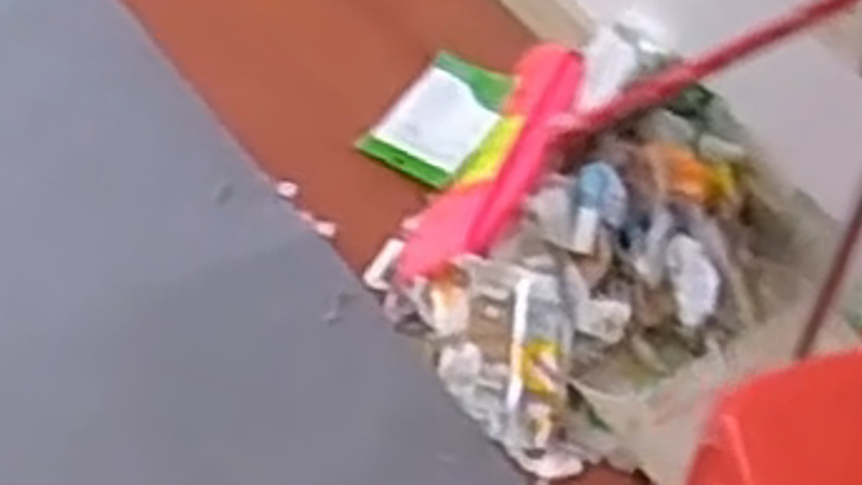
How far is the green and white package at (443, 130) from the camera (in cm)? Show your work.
Edge pixels: (491, 70), (395, 172)
Actual span: about 15.5 cm
Span in pixels = sqrt((491 - 395)^2 + (172 - 70)^2) = 140 px
Focal length: about 1630 px
Depth = focal length * actual span / span in pixels = 1630 * 15.5 / 140 = 180.5 cm
